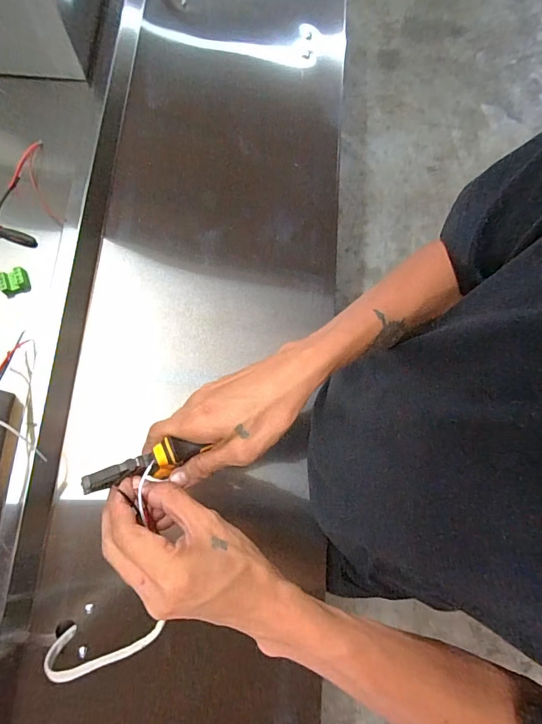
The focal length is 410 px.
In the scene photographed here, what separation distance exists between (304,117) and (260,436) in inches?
64.72

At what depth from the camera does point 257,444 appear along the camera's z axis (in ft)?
1.064

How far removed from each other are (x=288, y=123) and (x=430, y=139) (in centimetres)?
56.0

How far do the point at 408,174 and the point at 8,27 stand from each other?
1484mm

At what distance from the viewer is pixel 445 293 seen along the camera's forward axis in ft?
1.235

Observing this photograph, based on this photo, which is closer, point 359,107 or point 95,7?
point 95,7

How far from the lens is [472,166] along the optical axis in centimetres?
165.0

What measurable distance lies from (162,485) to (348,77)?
1906mm

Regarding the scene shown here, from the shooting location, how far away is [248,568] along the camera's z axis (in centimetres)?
29.5

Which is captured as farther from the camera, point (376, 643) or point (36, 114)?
point (36, 114)

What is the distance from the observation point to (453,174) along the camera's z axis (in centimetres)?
164.1

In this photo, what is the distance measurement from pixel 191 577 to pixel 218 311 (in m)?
0.345

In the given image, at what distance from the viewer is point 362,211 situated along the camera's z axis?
1.578 m

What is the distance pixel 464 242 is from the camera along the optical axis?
373 millimetres

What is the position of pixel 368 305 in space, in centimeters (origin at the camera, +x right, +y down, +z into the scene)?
(8.6, -5.2, 37.8)

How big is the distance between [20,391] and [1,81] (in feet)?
1.326

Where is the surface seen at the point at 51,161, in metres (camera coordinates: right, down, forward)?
(-0.357, -0.325, 0.641)

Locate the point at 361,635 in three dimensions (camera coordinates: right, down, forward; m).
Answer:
(0.064, 0.196, 0.304)

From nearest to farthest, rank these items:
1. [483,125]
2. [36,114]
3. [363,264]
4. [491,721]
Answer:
[491,721], [36,114], [363,264], [483,125]

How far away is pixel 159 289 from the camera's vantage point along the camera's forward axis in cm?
51.5

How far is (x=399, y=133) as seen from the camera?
1.636m

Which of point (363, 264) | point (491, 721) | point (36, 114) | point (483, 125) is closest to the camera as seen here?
point (491, 721)

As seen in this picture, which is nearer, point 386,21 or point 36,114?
point 36,114
